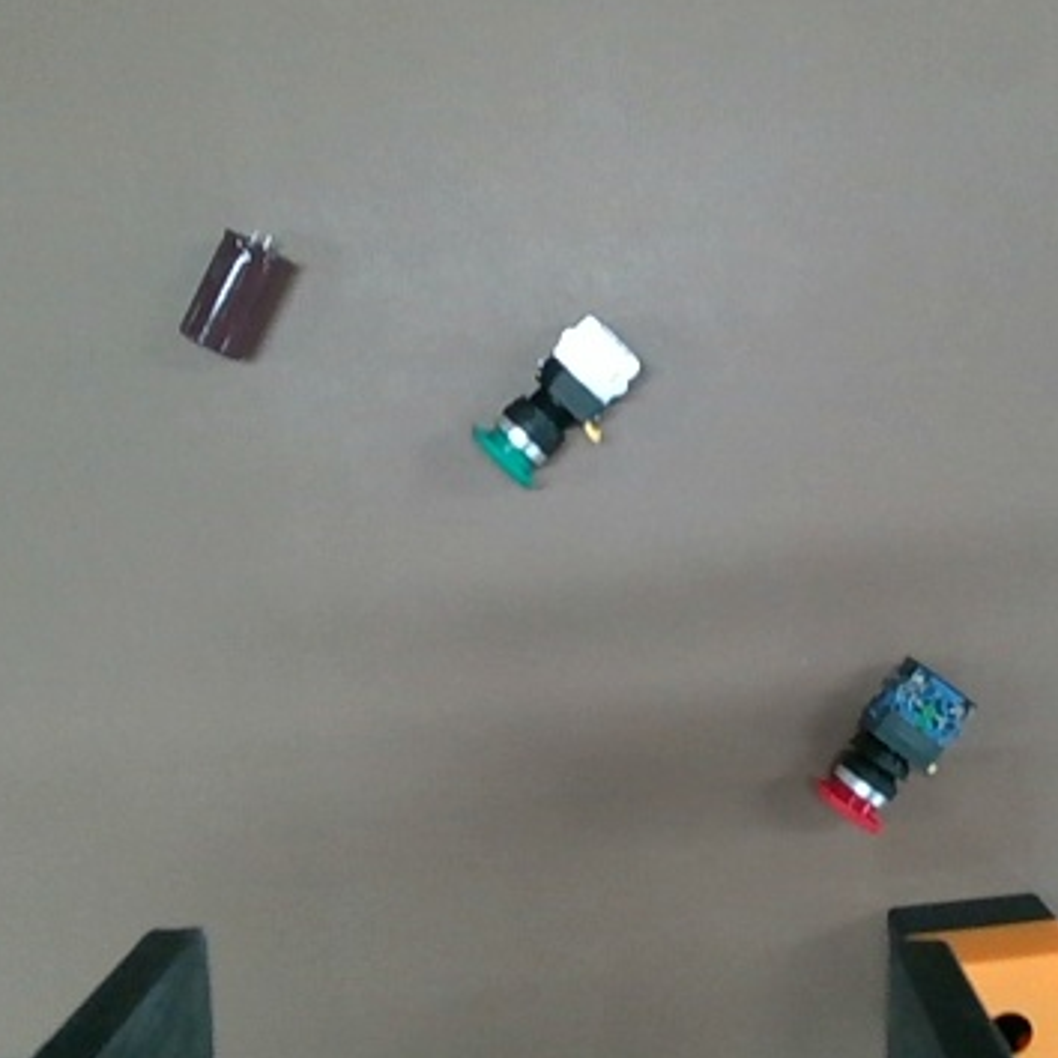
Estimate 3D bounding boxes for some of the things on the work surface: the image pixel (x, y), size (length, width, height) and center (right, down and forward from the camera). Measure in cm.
1. dark brown cylinder: [246, 282]; [5.5, 3.1, 2.6]; [-12.8, -10.5, 53.3] cm

